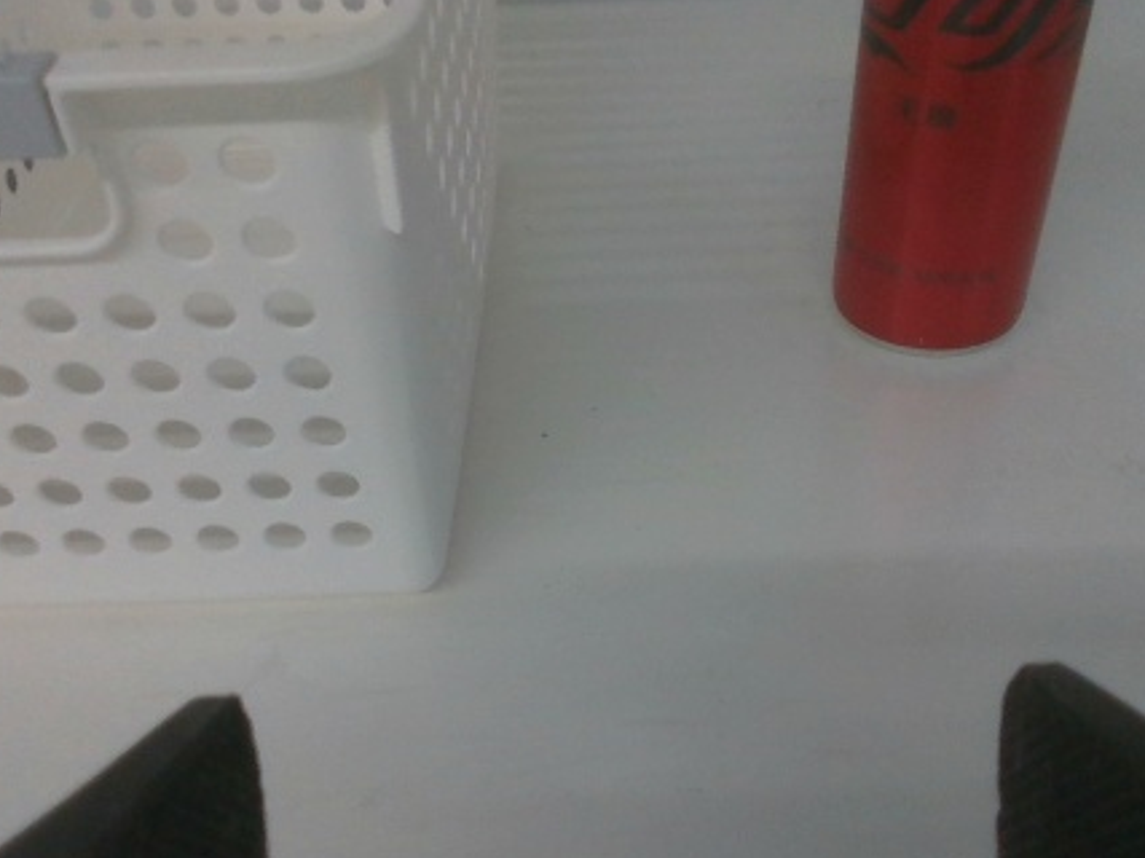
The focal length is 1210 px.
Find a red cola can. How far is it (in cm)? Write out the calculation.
Pixel: (953, 162)
Edge pixels: (847, 144), (1055, 166)
Span in pixels = sqrt((1055 - 847)^2 + (166 - 144)^2) = 209 px
True span ≈ 5.3 cm
Depth = focal length * true span / span in pixels = 1210 * 5.3 / 209 = 30.7 cm
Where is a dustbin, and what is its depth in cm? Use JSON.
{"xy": [205, 430], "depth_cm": 25.6}
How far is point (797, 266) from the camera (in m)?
0.41
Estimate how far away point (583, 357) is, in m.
0.37
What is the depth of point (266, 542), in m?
0.28
